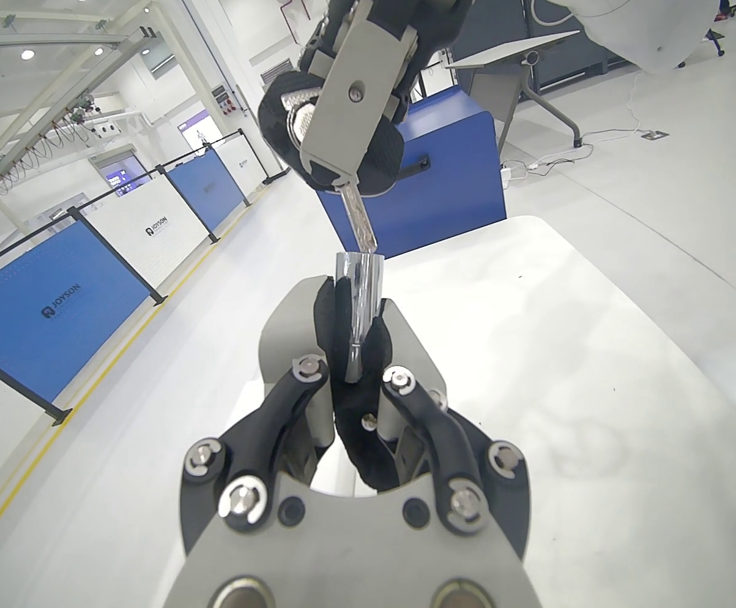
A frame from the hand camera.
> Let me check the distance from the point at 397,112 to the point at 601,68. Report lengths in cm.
477.9 centimeters
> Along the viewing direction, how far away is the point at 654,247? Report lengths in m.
1.194 meters
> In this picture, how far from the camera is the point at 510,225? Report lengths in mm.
615 millimeters
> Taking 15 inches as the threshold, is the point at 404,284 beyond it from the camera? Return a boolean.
true
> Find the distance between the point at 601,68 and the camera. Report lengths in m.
3.148 meters
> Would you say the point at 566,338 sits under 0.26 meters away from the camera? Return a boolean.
false
